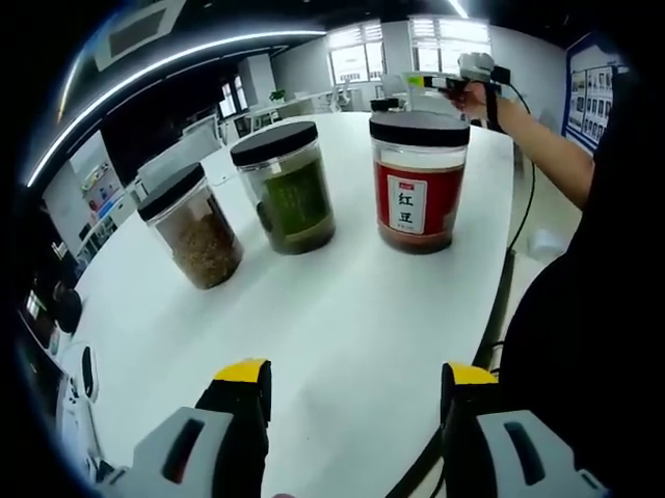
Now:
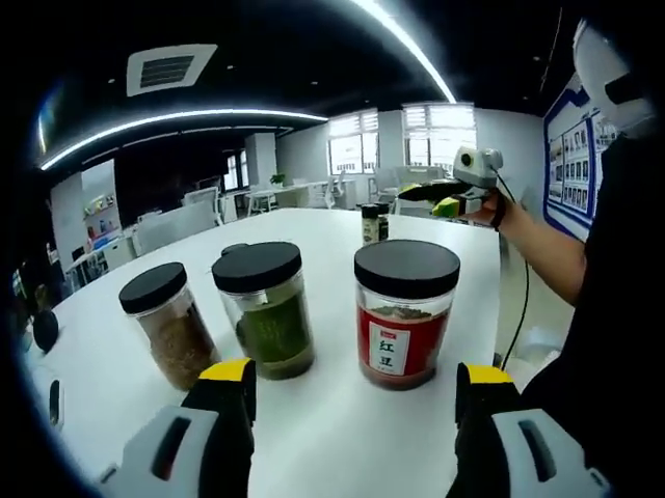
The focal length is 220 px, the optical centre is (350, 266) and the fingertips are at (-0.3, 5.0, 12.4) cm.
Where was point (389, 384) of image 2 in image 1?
[409, 247]
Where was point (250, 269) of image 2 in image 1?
[266, 139]
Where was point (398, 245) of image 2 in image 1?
[411, 113]
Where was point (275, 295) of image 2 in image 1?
[293, 161]
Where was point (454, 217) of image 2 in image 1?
[465, 113]
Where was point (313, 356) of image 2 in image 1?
[333, 228]
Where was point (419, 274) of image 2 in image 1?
[432, 125]
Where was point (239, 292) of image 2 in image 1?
[257, 162]
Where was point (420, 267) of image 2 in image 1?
[433, 121]
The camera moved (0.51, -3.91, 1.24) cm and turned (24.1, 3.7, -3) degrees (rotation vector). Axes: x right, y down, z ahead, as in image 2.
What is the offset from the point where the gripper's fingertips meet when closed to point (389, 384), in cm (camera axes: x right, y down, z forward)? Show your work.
Match in image 1: (409, 247)
Lens distortion: too large to triangulate
Depth ≈ 17.5 cm
Right of the camera ≈ 3.5 cm
Down from the camera ≈ 10.6 cm
From the fingertips = (right, down, depth) - fingertips = (3.5, 10.6, 17.5) - (-0.3, 5.0, 12.4) = (3.8, 5.6, 5.1) cm
Is that point where the fingertips would close? no
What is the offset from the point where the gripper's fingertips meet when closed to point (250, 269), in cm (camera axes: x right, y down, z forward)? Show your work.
Match in image 1: (266, 139)
Lens distortion: too large to triangulate
Depth ≈ 15.6 cm
Right of the camera ≈ -7.6 cm
Down from the camera ≈ 0.2 cm
From the fingertips = (right, down, depth) - fingertips = (-7.6, 0.2, 15.6) - (-0.3, 5.0, 12.4) = (-7.3, -4.8, 3.2) cm
Is that point where the fingertips would close? no
